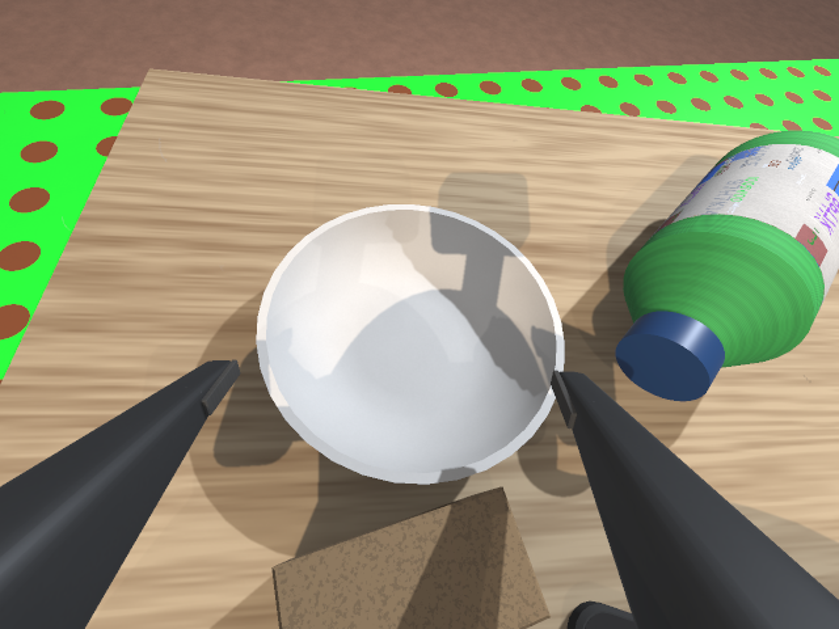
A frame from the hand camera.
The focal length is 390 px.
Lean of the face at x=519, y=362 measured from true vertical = 45 degrees
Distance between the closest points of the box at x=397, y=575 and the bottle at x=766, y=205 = 7.0 centimetres
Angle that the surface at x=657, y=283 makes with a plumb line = 17 degrees
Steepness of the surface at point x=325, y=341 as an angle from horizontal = 23 degrees
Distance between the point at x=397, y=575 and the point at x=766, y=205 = 17.0 centimetres
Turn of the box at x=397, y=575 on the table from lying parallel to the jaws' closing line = 20 degrees
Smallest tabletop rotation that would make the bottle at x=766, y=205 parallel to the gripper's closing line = 48 degrees
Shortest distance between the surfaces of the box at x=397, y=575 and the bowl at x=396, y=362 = 0.5 centimetres
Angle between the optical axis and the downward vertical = 29 degrees
